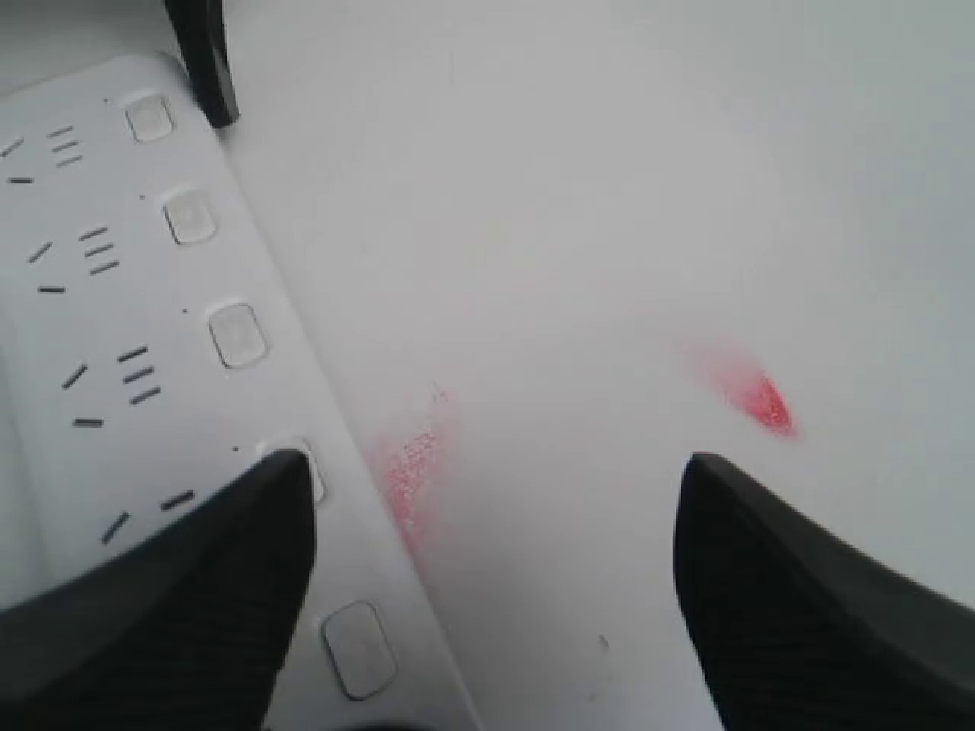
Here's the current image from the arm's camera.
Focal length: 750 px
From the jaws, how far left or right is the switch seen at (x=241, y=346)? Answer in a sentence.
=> The left/right gap between the gripper fingers and the switch seen at (x=241, y=346) measures 64 mm left.
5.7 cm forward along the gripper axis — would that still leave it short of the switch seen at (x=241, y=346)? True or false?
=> True.
